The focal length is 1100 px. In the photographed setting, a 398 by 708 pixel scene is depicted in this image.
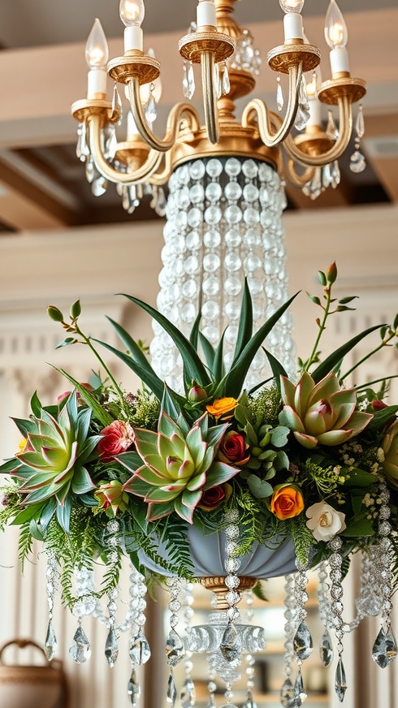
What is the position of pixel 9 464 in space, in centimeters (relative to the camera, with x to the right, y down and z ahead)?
(-26, 15, 149)

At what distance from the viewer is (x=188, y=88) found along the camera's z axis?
1.70 metres

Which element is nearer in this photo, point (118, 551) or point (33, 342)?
point (118, 551)

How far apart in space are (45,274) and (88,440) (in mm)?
3435

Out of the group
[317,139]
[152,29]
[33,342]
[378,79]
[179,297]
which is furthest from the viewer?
[33,342]

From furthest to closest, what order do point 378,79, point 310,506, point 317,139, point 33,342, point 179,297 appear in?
point 33,342
point 378,79
point 317,139
point 179,297
point 310,506

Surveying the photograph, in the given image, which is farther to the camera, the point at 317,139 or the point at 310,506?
the point at 317,139

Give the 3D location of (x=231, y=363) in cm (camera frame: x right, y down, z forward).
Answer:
(5, 1, 155)

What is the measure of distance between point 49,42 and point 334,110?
1.24 meters

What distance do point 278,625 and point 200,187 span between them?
341 centimetres

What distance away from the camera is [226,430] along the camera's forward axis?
1368mm

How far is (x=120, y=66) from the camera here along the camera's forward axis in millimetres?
1616

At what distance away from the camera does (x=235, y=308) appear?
1.69 m

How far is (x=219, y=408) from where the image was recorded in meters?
1.38

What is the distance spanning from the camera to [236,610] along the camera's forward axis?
1.41 m

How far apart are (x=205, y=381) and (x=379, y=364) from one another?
2977 mm

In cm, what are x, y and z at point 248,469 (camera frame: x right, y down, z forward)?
(6, 15, 138)

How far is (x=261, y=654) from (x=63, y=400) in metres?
3.50

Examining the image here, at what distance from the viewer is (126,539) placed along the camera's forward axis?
143 centimetres

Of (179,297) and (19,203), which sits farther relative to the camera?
(19,203)

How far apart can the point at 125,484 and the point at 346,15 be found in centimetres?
206

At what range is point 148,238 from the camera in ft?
15.3

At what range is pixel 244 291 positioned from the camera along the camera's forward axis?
1554mm
